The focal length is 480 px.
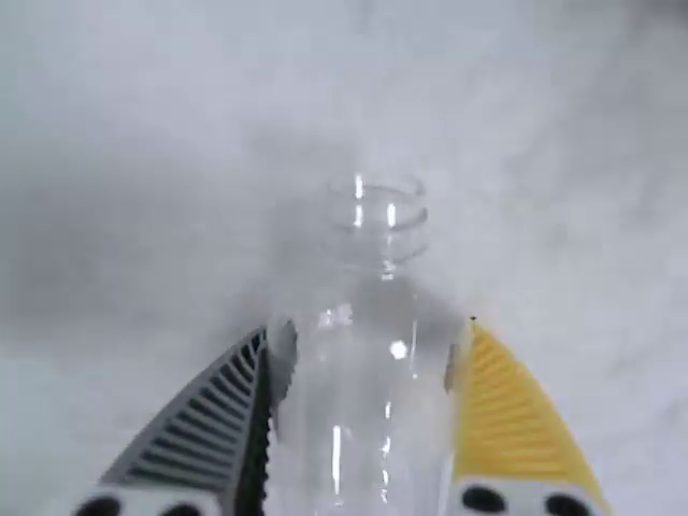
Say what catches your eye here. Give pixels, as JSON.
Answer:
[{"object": "clear bottle", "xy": [376, 221]}]

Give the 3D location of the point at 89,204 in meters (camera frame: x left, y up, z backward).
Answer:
(0.058, 0.012, -0.111)

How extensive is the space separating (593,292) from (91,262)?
12.7 centimetres

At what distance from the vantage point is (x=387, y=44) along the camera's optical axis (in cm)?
9.7

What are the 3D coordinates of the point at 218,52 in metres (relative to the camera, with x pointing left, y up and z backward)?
(0.025, 0.041, -0.096)

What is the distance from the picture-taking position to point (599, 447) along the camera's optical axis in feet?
0.514

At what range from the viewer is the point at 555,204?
11.5 centimetres

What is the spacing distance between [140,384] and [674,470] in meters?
0.175

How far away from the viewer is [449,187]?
0.112m

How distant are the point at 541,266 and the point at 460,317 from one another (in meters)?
0.025

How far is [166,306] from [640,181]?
0.119 metres

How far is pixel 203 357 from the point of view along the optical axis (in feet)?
0.439

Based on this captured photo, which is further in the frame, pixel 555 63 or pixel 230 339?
pixel 230 339

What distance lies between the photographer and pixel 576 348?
13.7cm

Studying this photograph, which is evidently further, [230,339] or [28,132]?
[230,339]

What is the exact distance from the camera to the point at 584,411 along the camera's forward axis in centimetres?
14.9

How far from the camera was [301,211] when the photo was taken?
0.114 metres
